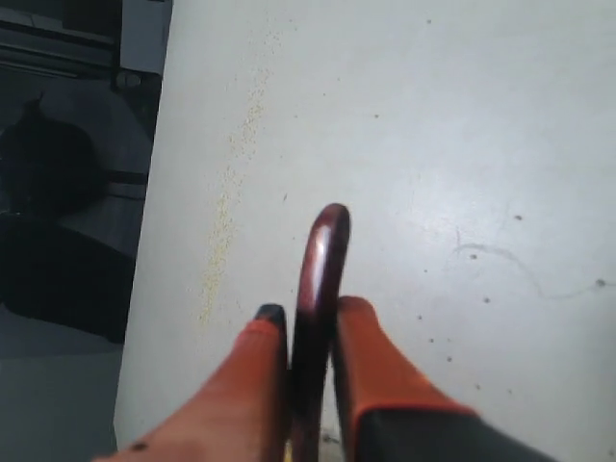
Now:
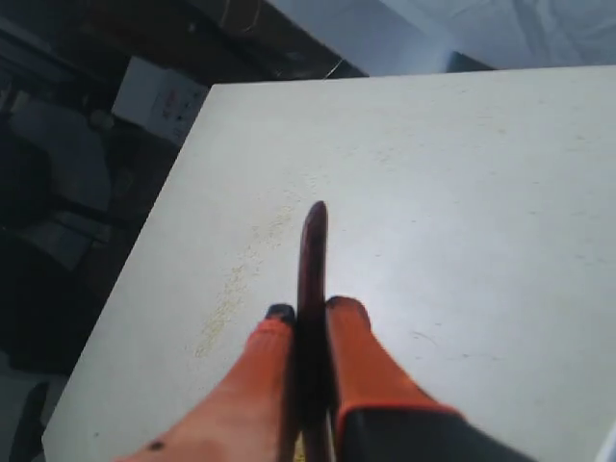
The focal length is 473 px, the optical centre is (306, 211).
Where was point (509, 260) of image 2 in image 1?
out of view
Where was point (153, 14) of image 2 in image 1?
out of view
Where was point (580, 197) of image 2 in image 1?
out of view
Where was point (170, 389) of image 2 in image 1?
[185, 367]
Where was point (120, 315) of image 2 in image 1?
[145, 282]
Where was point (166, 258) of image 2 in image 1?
[166, 208]
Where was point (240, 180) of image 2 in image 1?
[210, 82]
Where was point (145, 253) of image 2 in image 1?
[153, 207]
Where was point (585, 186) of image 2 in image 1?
out of view
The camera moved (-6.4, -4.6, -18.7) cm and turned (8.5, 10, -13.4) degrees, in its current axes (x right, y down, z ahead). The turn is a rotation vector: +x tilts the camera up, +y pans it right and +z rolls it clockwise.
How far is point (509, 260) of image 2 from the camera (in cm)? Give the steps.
In image 1: out of view, so can't triangulate
Estimated depth ≈ 32.7 cm
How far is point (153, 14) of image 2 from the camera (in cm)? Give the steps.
In image 1: out of view, so can't triangulate
Estimated depth ≈ 116.3 cm
